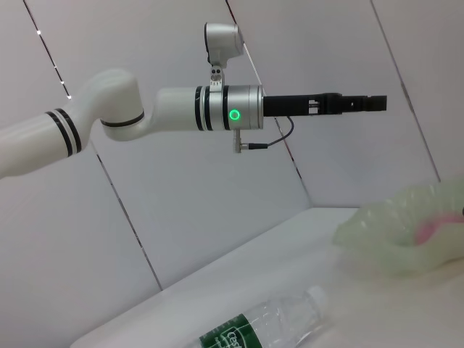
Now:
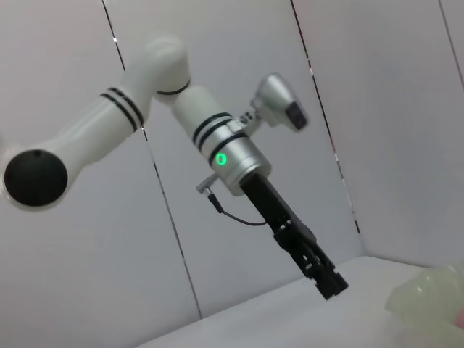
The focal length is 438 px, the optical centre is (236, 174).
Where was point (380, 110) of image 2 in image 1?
[309, 63]
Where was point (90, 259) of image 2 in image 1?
[37, 248]
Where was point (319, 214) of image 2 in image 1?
[264, 174]
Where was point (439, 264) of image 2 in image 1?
[379, 202]
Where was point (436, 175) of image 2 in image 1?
[366, 117]
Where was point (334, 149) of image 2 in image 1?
hidden
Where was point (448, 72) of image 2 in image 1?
[366, 15]
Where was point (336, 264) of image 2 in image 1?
[286, 220]
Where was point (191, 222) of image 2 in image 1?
[139, 198]
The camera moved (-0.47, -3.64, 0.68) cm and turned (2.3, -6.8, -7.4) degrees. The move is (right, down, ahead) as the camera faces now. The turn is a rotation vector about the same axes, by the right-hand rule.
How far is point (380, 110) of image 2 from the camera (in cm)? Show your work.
Match in image 1: (309, 63)
Lens distortion: small
With the camera's turn undone = (309, 63) rotated by (-2.3, 6.8, 7.4) degrees = (376, 92)
Shift in y = 92 - 110 = -18 px
Pixels from centre = 92 - 174 = -82 px
Depth = (focal length * move down - pixels from centre * move ahead) / shift = (438 * (-3.64) - (-82) * 0.68) / (-18) = (-1594.32 - (-55.76)) / (-18) = -1538.56 / (-18) = 85.5 cm
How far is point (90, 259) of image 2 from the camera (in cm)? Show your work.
Match in image 1: (37, 248)
Lens distortion: small
With the camera's turn undone = (37, 248) rotated by (-2.3, 6.8, 7.4) degrees = (87, 240)
Shift in y = 240 - 259 = -19 px
Pixels from centre = 240 - 174 = 66 px
Depth = (focal length * move down - pixels from centre * move ahead) / shift = (438 * (-3.64) - 66 * 0.68) / (-19) = (-1594.32 - 44.88) / (-19) = -1639.2 / (-19) = 86.3 cm
